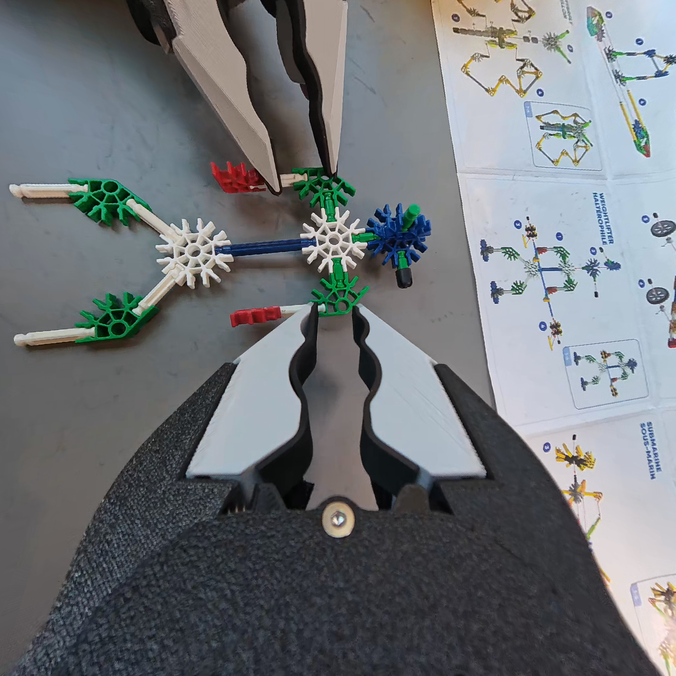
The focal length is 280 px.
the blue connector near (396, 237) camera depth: 161 mm
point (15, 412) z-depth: 133 mm
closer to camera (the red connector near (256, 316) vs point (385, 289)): The red connector near (256, 316)
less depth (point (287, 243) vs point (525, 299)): Point (287, 243)
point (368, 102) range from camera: 196 mm
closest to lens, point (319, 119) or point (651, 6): Point (319, 119)
